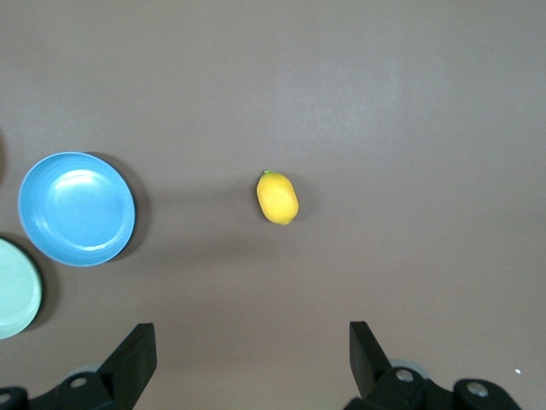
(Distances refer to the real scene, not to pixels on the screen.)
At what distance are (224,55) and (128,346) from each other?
1.658 feet

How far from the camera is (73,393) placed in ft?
0.321

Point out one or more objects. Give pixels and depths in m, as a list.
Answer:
- blue plate (77, 208): 0.578 m
- lemon (277, 198): 0.518 m

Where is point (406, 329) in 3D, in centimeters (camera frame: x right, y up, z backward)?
(24.4, -22.8, -60.8)

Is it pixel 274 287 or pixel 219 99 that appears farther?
pixel 274 287

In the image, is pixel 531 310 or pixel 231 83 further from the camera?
pixel 531 310

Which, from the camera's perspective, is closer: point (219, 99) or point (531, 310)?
point (219, 99)

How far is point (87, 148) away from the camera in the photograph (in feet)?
1.857

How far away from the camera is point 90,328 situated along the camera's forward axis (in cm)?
62.6

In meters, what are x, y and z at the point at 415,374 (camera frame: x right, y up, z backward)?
(0.044, -0.053, -0.103)

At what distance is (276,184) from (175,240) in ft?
0.711

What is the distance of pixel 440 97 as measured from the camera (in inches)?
21.07

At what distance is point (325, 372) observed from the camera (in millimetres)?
628

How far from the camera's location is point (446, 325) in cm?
60.5

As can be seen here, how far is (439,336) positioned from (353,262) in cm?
21.9

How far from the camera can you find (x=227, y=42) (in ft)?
1.738

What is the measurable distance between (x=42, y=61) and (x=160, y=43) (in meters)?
0.202

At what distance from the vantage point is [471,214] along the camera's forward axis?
568mm
